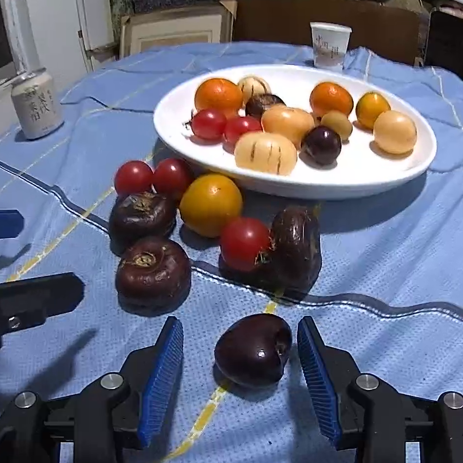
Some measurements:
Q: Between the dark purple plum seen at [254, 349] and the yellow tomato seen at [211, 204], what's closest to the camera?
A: dark purple plum
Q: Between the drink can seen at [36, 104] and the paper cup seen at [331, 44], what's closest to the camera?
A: drink can
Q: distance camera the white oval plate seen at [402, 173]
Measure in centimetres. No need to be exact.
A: 18
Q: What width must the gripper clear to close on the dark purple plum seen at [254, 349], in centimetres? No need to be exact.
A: 3
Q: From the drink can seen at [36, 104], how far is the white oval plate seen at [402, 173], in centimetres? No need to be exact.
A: 41
